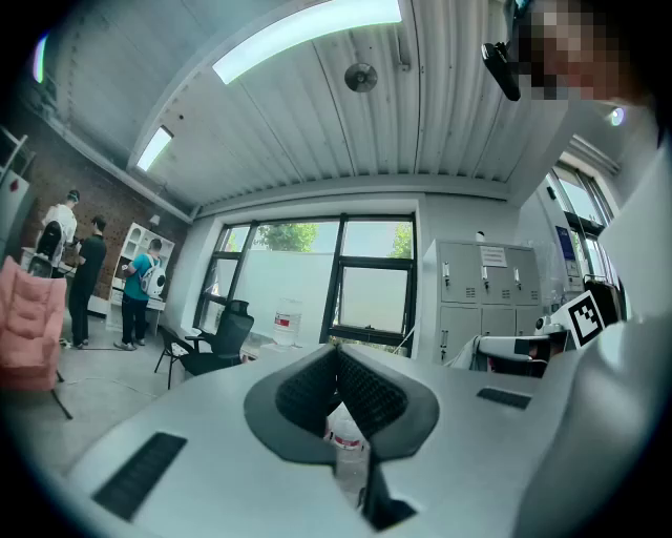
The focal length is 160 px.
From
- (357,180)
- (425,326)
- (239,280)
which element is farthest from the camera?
(239,280)

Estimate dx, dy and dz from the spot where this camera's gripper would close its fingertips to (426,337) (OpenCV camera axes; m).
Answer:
(0.695, 0.501, 0.976)

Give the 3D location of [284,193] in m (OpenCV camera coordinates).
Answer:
(-0.805, -1.119, 2.249)

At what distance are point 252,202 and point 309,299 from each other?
6.350 ft

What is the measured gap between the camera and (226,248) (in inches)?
120.21

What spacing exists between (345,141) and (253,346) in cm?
309.8

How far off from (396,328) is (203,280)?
12.346 ft

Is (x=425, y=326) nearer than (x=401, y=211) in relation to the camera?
Yes

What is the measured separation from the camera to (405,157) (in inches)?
62.33

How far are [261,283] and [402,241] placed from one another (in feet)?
7.305

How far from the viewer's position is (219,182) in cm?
224.9

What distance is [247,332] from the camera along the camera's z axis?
1.626 m

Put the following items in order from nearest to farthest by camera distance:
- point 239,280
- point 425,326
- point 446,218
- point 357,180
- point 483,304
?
point 483,304, point 425,326, point 446,218, point 357,180, point 239,280

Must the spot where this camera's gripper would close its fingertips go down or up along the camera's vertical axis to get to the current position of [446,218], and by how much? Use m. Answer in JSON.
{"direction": "up", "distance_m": 0.627}

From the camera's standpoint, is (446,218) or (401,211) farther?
(401,211)

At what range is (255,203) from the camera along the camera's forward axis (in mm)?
2475

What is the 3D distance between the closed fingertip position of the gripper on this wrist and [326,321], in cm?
183.4

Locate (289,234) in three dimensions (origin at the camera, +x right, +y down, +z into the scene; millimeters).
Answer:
(-796, -539, 2590)

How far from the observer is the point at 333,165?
6.128 ft

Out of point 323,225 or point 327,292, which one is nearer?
point 327,292

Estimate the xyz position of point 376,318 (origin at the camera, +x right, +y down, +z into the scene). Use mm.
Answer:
(499, 654, 1911)

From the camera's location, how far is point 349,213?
2.316 metres

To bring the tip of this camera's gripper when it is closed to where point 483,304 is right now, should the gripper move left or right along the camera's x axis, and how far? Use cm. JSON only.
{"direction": "right", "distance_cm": 101.9}

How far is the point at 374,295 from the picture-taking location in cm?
198.2

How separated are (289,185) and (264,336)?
7.759 feet

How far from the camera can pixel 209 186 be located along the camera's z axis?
2.343m

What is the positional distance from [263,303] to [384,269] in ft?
6.171
